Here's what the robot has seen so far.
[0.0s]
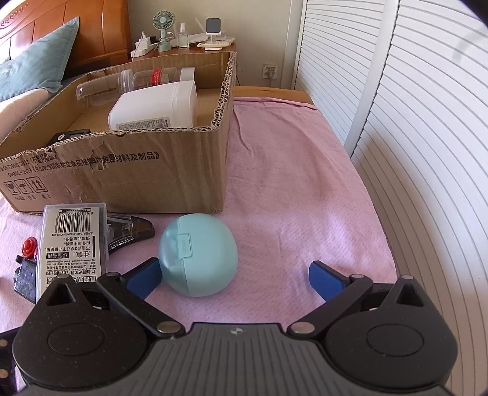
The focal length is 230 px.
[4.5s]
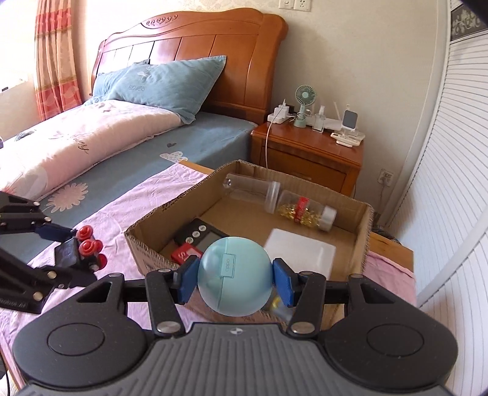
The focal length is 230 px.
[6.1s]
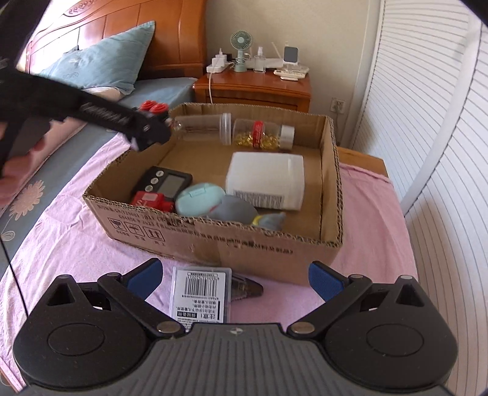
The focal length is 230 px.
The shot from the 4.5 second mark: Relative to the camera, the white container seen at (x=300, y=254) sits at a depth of 25 cm.
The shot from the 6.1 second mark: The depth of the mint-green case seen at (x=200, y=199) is 24 cm.
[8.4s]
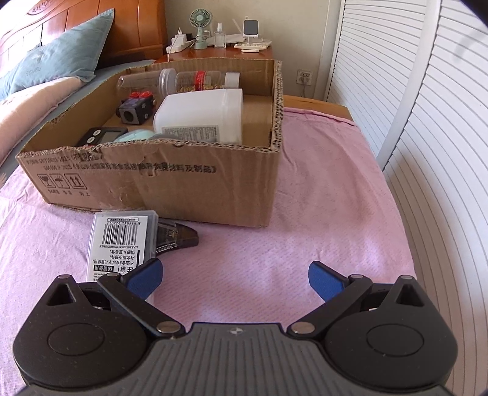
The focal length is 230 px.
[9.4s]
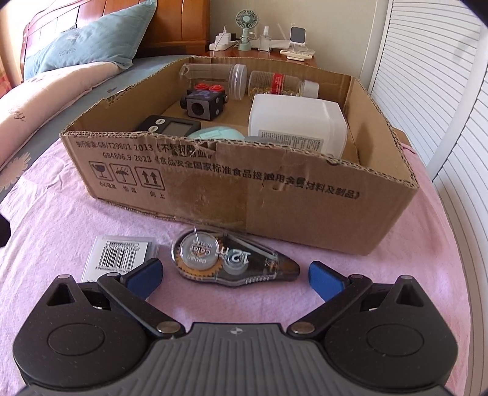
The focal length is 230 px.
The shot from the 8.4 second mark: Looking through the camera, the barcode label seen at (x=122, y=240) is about 15 cm away.
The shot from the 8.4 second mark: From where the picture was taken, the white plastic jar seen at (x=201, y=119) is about 19 cm away.
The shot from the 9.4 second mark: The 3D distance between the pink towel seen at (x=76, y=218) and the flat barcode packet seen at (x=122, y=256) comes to 8 cm.
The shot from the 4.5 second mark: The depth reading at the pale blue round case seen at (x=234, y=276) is 12 cm.
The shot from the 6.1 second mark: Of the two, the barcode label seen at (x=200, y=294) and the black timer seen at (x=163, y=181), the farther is the black timer.
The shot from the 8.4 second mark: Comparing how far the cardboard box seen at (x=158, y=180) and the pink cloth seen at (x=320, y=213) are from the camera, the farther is the pink cloth.
